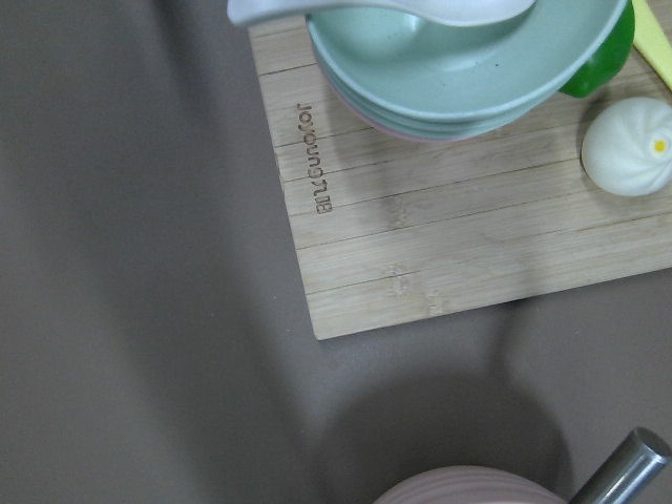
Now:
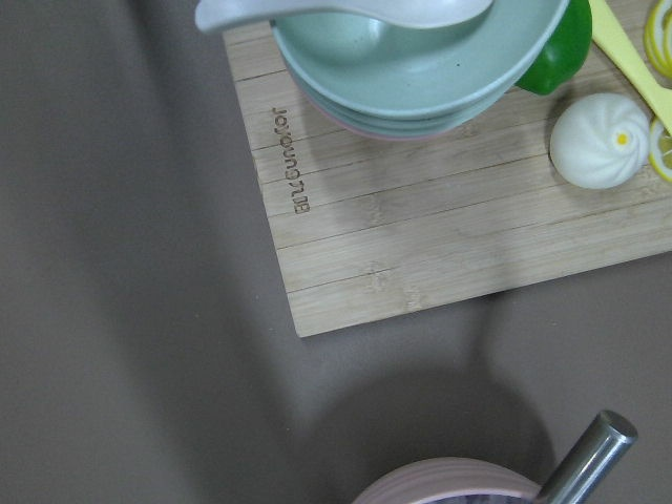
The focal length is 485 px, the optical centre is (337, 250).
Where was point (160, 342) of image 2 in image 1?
[174, 341]
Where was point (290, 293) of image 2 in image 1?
[309, 294]
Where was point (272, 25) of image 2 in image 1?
[307, 18]
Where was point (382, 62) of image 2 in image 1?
[417, 60]
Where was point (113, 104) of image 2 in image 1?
[132, 95]
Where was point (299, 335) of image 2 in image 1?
[317, 337]
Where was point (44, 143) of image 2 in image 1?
[60, 133]
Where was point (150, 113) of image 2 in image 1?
[170, 106]
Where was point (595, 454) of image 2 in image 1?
[627, 472]
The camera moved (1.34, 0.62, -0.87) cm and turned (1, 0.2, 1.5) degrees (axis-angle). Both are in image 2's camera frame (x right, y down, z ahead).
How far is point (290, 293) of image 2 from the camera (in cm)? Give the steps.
Match in image 1: (309, 294)
Lens distortion: small
With the camera's turn undone = (309, 294) rotated by (-1, -0.2, -1.5) degrees = (309, 303)
Shift in x = 309 - 290 = 19 px
Pixels from centre = 309 - 337 = -28 px
Depth = (focal length * move right - pixels from centre * move ahead) / shift = (485 * 1.34 - (-28) * (-0.87)) / 19 = (649.9 - 24.36) / 19 = 625.54 / 19 = 32.9 cm
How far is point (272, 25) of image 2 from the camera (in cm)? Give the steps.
Match in image 1: (307, 18)
Lens distortion: small
With the camera's turn undone = (307, 18) rotated by (-1, -0.2, -1.5) degrees = (300, 29)
Shift in x = 300 - 272 = 28 px
Pixels from centre = 300 - 337 = -37 px
Depth = (focal length * move right - pixels from centre * move ahead) / shift = (485 * 1.34 - (-37) * (-0.87)) / 28 = (649.9 - 32.19) / 28 = 617.71 / 28 = 22.1 cm
